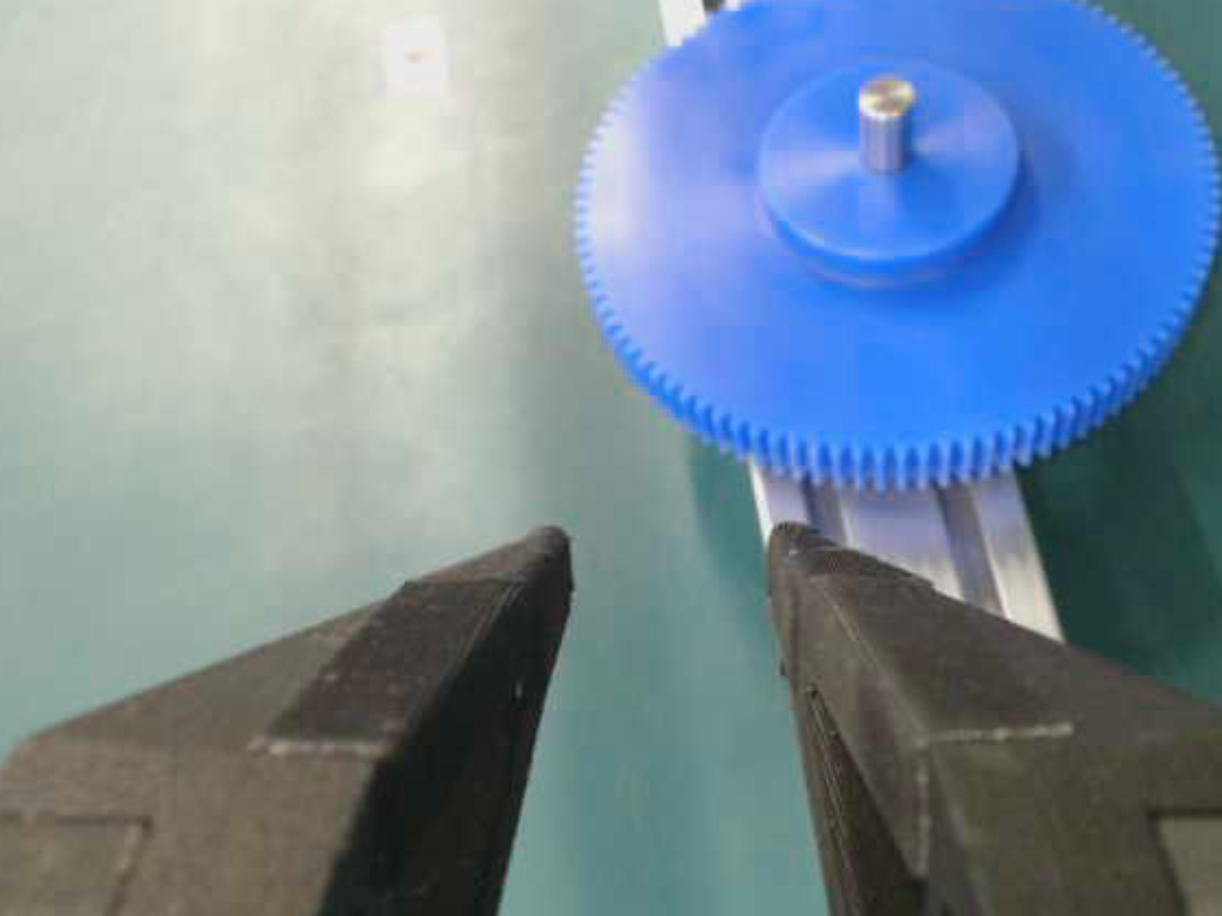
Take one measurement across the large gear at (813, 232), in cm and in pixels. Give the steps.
True span ≈ 14.6 cm
Edge pixels: (578, 232), (1218, 232)
Span in pixels = 1218 − 578 = 640 px
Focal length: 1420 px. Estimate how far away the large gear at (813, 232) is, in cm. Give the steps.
Depth = focal length × true span ÷ span in pixels = 1420 × 14.6 ÷ 640 = 32.4 cm
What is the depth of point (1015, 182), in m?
0.322
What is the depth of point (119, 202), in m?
0.437
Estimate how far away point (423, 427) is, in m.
0.383
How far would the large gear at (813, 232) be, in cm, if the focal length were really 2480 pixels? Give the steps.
Depth = focal length × true span ÷ span in pixels = 2480 × 14.6 ÷ 640 = 56.6 cm
